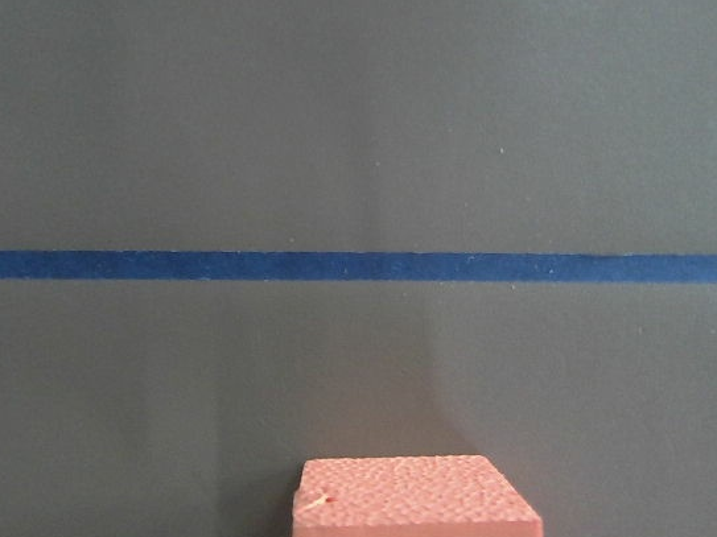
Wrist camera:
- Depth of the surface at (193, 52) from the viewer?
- Maybe 8.3 inches.
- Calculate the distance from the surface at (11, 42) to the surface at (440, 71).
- ~5.9 inches
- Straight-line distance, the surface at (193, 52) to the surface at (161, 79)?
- Estimated: 0.6 inches.
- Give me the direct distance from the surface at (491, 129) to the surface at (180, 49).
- approx 4.4 inches
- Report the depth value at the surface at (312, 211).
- The surface at (312, 211) sits about 8.2 inches away.
